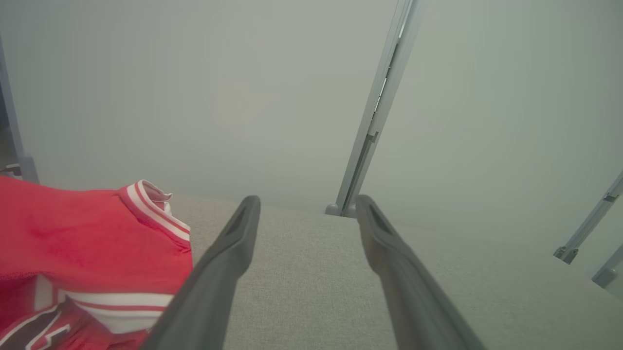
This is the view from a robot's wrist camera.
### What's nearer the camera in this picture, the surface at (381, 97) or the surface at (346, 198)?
The surface at (381, 97).

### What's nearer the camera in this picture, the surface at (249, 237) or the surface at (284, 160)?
The surface at (249, 237).

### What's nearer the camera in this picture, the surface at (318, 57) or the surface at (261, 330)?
The surface at (261, 330).

